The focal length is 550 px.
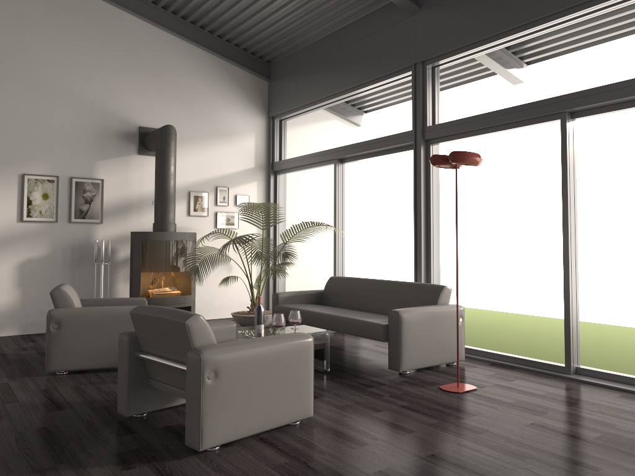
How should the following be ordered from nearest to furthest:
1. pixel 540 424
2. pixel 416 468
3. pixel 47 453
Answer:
1. pixel 416 468
2. pixel 47 453
3. pixel 540 424

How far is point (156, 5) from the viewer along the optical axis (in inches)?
299

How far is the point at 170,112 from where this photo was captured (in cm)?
771

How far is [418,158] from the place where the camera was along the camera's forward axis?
5962mm

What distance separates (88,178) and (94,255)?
1.03 meters

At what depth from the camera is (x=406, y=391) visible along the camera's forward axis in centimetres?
408

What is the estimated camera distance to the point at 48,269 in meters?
6.74

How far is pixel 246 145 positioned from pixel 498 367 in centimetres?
503

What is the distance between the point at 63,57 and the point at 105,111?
2.61 feet

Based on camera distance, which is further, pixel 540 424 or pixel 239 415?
pixel 540 424

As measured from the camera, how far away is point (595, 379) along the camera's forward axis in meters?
4.38

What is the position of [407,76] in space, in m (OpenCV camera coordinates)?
(1.04, -1.62, 6.35)

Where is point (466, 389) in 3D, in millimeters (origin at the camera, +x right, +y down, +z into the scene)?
(1110, 1292, 4106)

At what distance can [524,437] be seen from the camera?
3110 mm

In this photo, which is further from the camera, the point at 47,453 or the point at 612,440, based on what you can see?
the point at 612,440

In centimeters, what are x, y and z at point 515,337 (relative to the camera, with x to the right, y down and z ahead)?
(233, 143, 648)

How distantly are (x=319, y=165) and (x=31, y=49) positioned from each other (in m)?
3.86

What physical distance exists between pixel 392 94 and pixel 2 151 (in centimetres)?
553

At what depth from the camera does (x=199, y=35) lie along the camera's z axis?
26.2ft

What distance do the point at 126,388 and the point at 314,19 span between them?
17.5 ft

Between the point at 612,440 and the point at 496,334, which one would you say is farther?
the point at 496,334

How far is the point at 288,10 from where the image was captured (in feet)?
23.2

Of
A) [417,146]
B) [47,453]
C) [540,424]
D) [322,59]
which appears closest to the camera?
[47,453]
